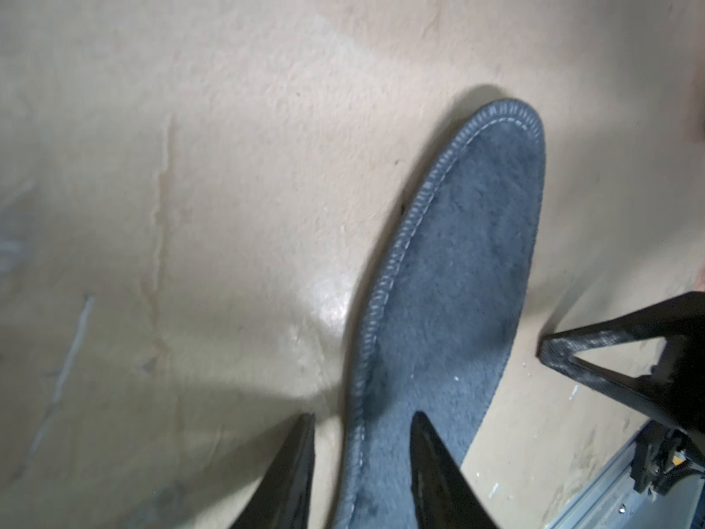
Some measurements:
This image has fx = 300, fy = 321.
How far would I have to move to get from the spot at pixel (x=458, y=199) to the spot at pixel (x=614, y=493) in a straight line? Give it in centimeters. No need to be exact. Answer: 35 centimeters.
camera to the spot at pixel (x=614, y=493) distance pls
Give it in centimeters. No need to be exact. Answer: 27 centimeters.
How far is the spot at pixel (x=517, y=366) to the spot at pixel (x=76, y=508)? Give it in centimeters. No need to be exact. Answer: 16 centimeters.
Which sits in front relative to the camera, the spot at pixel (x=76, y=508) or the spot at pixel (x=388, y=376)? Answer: The spot at pixel (x=76, y=508).
